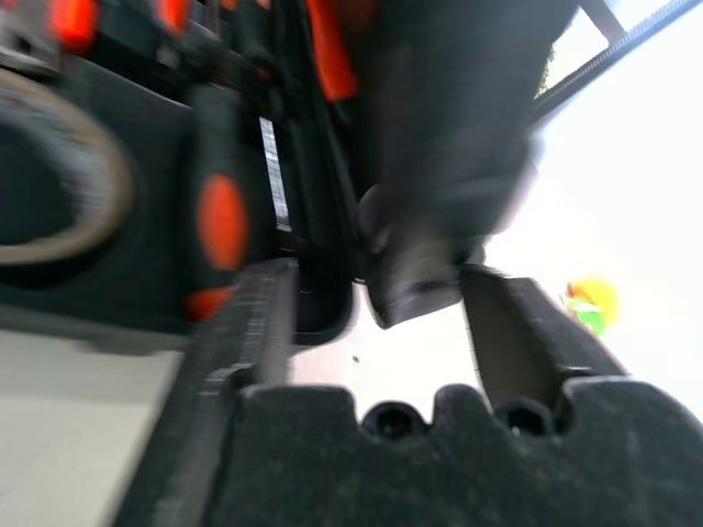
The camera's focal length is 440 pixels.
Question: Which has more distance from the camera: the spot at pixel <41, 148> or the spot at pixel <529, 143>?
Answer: The spot at pixel <41, 148>.

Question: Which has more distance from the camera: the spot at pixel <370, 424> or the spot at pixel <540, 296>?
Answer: The spot at pixel <540, 296>.

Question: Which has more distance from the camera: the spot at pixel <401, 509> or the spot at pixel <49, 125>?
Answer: The spot at pixel <49, 125>.

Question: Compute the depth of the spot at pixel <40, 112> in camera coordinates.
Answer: ~13.4 cm.

